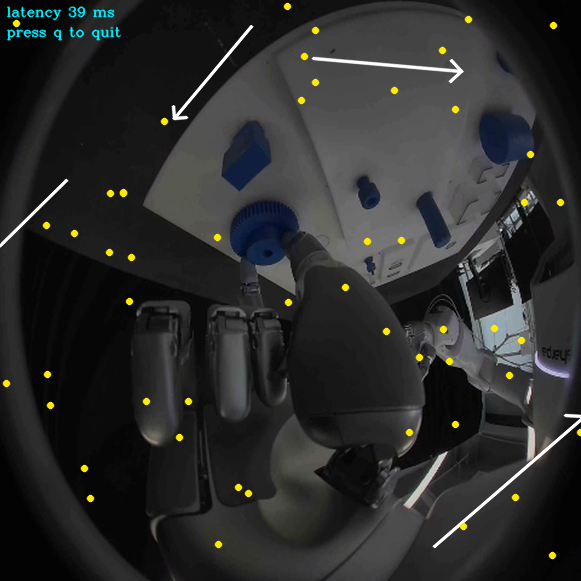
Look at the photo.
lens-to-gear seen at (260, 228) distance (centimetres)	12
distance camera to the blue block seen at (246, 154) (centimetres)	6
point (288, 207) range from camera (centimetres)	12
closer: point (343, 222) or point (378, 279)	point (343, 222)
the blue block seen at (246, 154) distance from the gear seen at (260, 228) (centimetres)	6
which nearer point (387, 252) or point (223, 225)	point (223, 225)
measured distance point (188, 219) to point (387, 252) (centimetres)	24
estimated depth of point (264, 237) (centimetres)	12
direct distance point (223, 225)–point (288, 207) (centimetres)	6
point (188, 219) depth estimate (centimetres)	11
